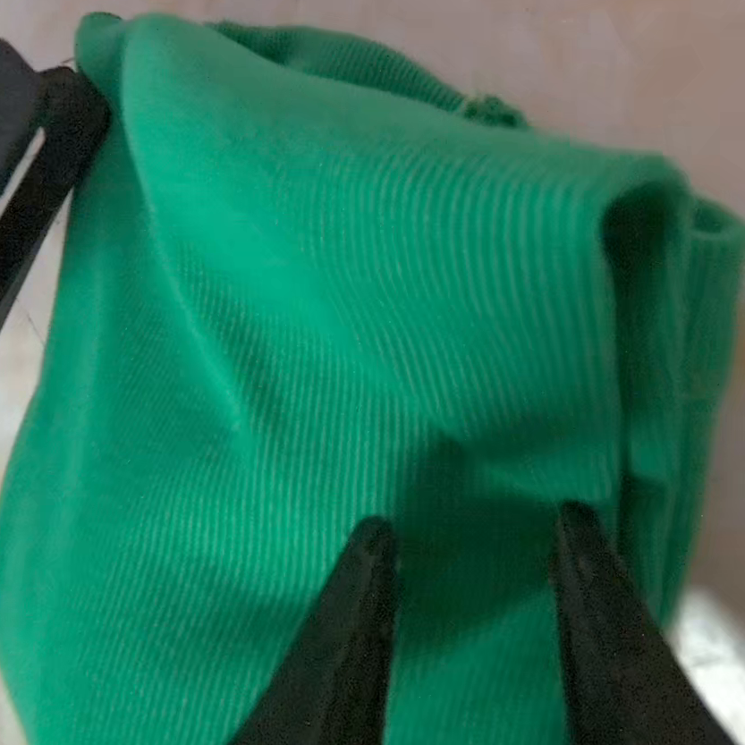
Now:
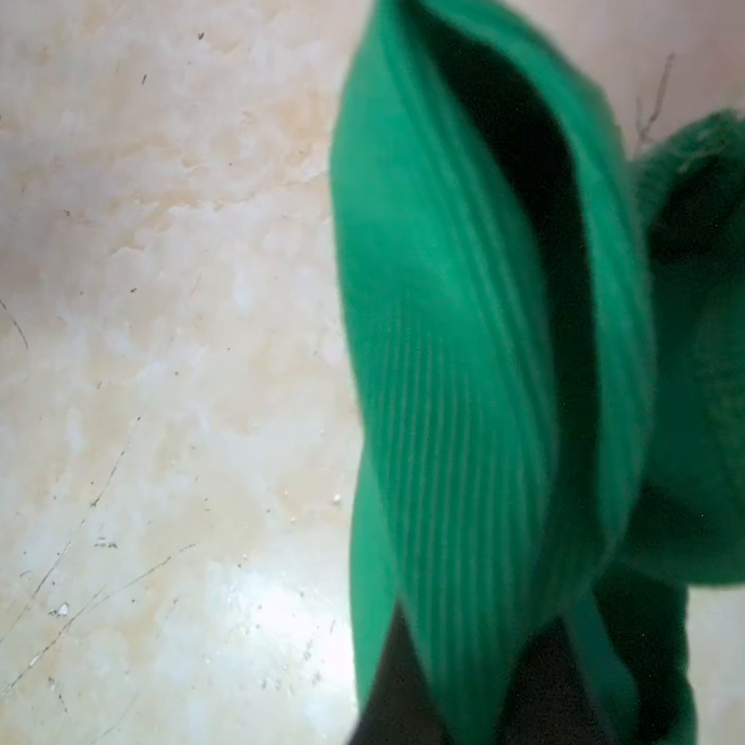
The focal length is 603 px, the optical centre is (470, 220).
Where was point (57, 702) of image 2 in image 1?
out of view
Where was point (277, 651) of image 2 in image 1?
out of view
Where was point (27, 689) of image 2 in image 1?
out of view
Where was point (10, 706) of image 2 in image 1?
out of view
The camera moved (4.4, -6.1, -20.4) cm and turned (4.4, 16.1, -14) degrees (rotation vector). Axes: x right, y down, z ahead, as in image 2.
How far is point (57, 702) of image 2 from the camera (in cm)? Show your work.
Same point in image 1: out of view, so can't triangulate
Depth ≈ 33.7 cm
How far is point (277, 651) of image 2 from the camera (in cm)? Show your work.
Same point in image 1: out of view, so can't triangulate
Depth ≈ 30.1 cm
